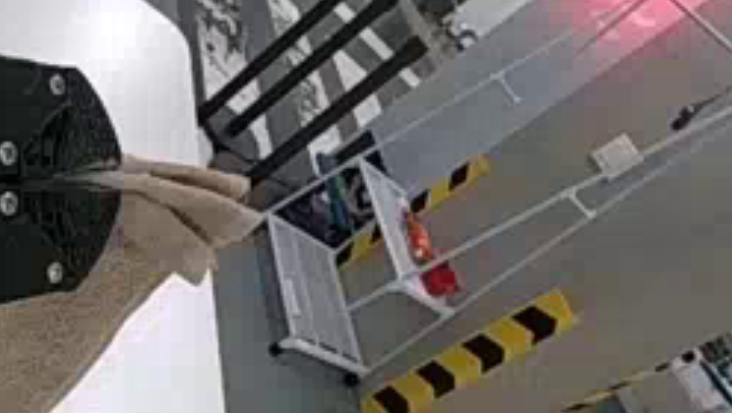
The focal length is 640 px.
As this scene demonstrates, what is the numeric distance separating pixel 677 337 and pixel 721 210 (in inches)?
26.76

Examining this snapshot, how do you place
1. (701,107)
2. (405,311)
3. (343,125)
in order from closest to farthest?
(701,107), (405,311), (343,125)

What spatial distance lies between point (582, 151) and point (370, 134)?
100.0 centimetres

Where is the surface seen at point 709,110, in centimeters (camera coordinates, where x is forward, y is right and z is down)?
(193.6, 101.9, -28.7)

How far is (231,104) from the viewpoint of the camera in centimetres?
282.1

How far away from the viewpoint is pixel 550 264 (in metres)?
2.046

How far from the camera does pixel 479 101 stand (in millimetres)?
2532

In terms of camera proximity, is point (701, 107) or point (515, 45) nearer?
point (701, 107)

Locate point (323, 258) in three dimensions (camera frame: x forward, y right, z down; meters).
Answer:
(2.495, -0.170, 0.198)

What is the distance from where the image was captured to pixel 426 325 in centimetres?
217.7

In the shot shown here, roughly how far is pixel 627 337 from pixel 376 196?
96.5 cm

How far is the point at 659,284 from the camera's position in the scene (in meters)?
1.979

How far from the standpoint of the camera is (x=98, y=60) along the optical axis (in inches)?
24.47

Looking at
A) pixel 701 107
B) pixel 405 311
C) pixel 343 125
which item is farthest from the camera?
pixel 343 125

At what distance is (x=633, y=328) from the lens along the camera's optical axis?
2165 mm

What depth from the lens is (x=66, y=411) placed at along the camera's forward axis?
380 millimetres

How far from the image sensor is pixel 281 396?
1.974m

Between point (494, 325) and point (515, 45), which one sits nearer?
point (494, 325)

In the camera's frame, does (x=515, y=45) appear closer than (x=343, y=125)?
Yes

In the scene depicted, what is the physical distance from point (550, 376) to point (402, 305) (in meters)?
0.567

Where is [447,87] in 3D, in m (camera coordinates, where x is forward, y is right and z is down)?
(2.705, 0.338, -0.507)

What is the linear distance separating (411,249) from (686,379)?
5.877 m

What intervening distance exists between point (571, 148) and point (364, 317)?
934mm
